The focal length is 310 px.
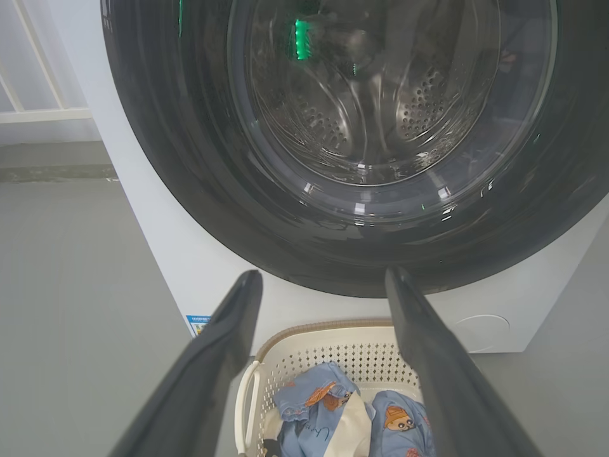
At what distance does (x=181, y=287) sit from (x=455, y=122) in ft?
1.431

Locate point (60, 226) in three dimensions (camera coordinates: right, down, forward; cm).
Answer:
(-75.7, -0.5, 101.7)

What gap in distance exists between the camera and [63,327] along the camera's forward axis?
693mm

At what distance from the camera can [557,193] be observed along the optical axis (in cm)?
29.2

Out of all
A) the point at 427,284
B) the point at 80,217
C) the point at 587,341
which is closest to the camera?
the point at 427,284

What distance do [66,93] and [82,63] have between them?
1.065 m

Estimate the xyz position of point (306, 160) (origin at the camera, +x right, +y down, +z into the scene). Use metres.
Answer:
(0.002, -0.082, 0.381)

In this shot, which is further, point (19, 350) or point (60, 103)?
point (60, 103)

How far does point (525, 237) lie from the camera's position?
32.3 centimetres

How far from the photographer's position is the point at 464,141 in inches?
13.93

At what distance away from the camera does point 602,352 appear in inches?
20.87

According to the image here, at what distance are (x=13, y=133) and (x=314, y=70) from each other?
148.4 cm

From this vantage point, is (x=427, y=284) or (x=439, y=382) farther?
(x=427, y=284)

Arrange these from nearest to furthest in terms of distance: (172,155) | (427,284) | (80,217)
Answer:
(172,155) → (427,284) → (80,217)

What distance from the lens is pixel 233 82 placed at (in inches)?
12.20

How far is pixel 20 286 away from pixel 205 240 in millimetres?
702

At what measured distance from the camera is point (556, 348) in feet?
1.796

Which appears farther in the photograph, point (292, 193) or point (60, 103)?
point (60, 103)

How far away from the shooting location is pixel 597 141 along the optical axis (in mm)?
257

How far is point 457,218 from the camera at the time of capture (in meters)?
0.350

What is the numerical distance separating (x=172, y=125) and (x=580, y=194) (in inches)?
15.93

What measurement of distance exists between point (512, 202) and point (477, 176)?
4.9 centimetres

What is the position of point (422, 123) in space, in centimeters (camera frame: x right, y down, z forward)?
(14.2, -12.7, 36.5)
